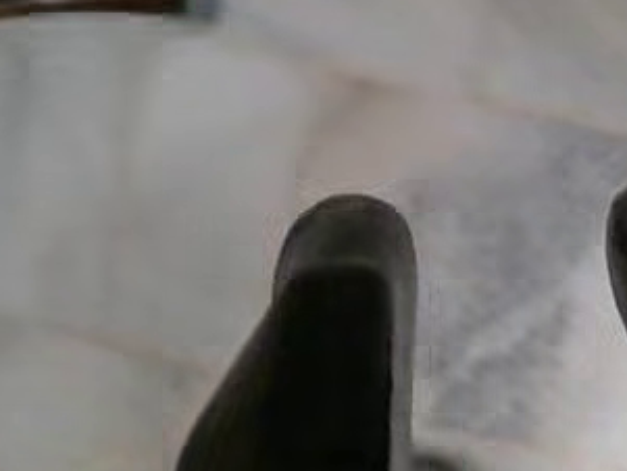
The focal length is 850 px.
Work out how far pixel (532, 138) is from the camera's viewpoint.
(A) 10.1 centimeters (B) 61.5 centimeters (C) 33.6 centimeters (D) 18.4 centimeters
(B)
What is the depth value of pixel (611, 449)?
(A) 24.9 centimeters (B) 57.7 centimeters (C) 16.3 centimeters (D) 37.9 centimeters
(B)
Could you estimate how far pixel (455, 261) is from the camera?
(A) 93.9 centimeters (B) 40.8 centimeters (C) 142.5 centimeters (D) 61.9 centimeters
(D)
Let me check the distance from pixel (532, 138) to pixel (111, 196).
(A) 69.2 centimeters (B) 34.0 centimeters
(B)
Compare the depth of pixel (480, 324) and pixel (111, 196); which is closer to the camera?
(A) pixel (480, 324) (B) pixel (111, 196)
(A)
